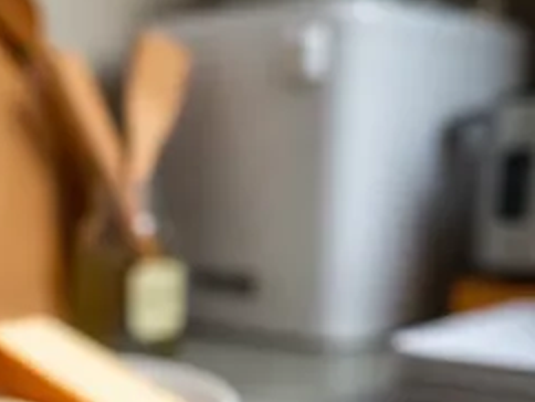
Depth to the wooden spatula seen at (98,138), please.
1.146m
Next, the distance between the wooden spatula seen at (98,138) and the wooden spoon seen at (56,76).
0.048m
